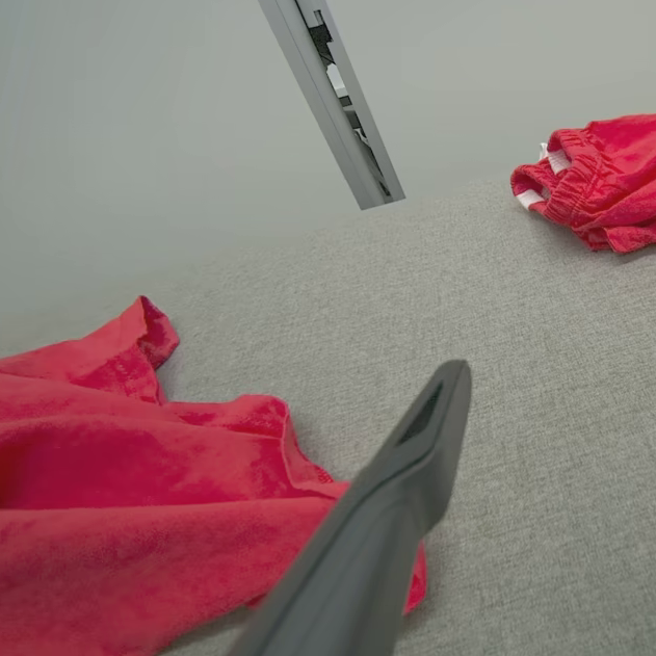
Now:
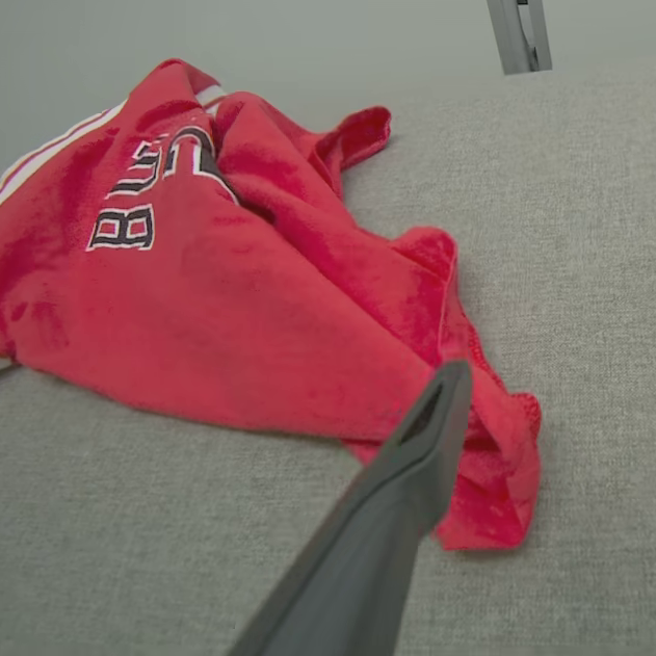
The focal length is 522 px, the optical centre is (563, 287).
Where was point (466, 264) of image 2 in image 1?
[297, 415]
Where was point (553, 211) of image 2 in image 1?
[375, 350]
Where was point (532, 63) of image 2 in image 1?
[384, 195]
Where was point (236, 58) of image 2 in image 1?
[70, 229]
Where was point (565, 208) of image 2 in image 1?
[385, 346]
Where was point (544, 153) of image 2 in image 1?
[369, 295]
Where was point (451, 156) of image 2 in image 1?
[283, 311]
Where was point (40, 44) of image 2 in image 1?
out of view
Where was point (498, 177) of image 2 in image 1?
[326, 325]
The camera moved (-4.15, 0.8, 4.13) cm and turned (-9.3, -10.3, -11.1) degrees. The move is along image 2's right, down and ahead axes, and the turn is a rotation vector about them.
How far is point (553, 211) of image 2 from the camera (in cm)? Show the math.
Match in image 1: (375, 350)
Lens distortion: small
Without the rotation = (375, 350) rotated by (9.3, 10.3, 11.1) degrees = (475, 238)
Parallax in x = 475 - 553 = -78 px
Pixels from centre = 475 - 563 = -88 px
Depth = (focal length * move right - pixels from centre * move ahead) / parallax = (522 * (-4.15) - (-88) * 4.13) / (-78) = (-2166.3 - (-363.44)) / (-78) = -1802.86 / (-78) = 23.1 cm
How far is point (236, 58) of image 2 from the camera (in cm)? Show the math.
Match in image 1: (70, 229)
Lens distortion: too large to triangulate
Estimated depth: about 68.5 cm
